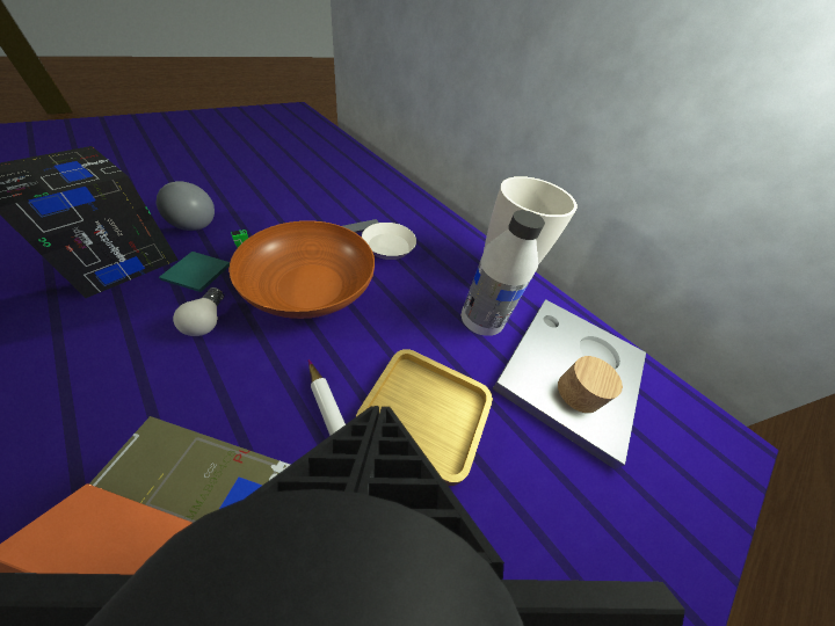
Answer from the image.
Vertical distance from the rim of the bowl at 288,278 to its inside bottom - 0.04 metres
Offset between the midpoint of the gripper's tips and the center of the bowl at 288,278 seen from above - 0.24 metres
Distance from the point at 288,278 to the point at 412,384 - 0.21 metres
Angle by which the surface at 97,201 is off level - 90°
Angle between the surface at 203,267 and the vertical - 90°
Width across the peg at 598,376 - 0.05 metres
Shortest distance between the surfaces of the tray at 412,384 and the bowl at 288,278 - 0.08 metres
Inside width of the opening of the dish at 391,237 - 0.08 metres
